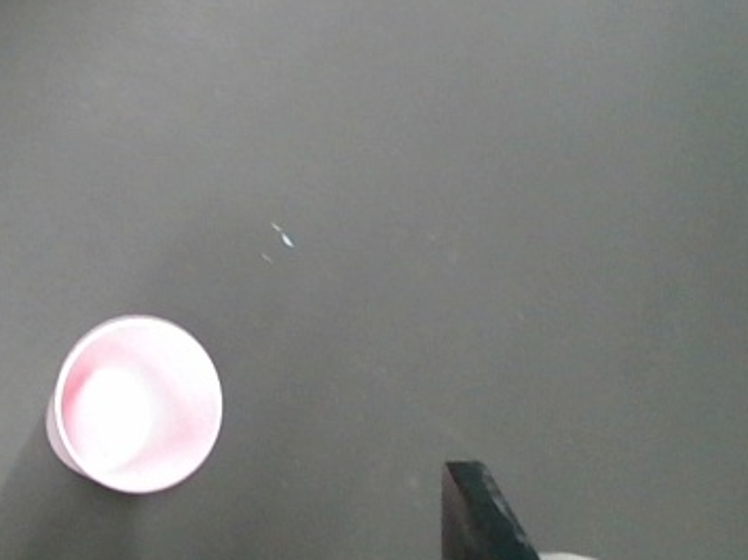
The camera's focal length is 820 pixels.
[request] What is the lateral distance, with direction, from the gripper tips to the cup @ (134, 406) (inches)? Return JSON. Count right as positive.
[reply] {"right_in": -2.1}
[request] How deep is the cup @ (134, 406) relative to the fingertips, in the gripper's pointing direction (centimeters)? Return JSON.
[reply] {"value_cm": 23.9}
